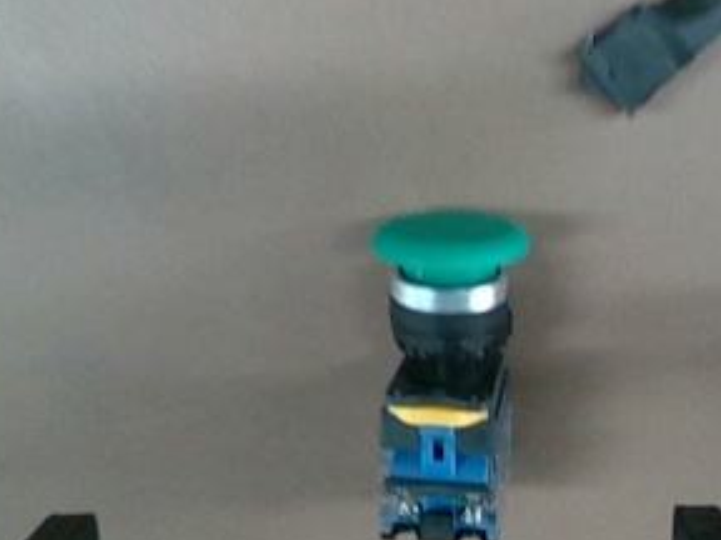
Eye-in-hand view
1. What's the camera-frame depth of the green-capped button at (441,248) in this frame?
Maybe 230 mm.
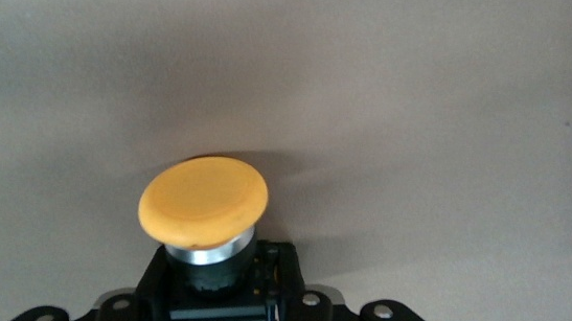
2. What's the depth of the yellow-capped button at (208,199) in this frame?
Maybe 118 mm.
